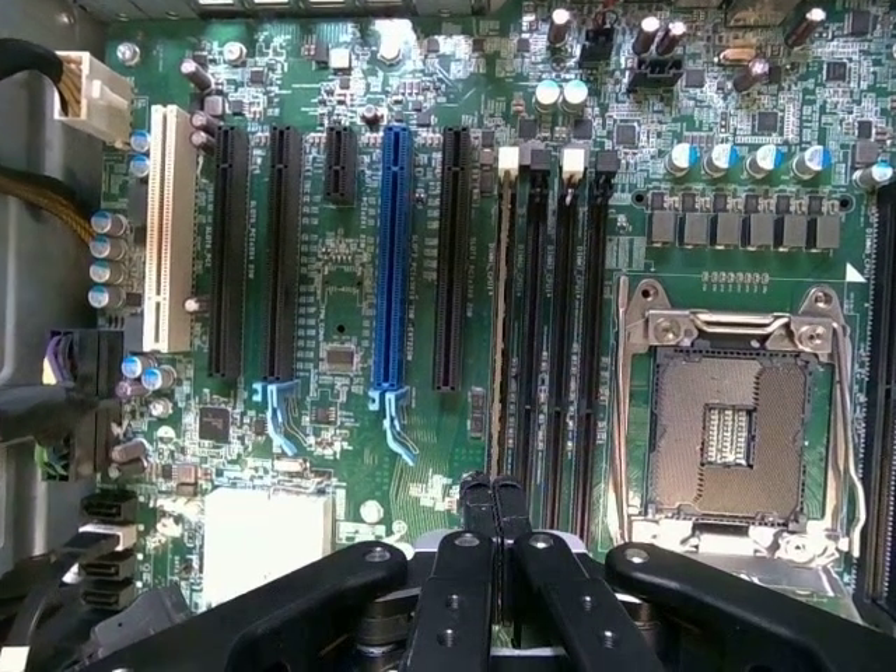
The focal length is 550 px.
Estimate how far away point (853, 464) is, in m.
0.18
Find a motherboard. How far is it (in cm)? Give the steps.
Pixel: (552, 245)
Opposite edges: (91, 302), (871, 307)
Apparent size = √((871 - 91)² + (307 - 302)²) = 780 px
Physical size ≈ 27.0 cm
Distance from the camera = focal length × physical size / apparent size = 550 × 27.0 / 780 = 19.0 cm
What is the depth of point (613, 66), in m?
0.19
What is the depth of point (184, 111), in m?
0.19
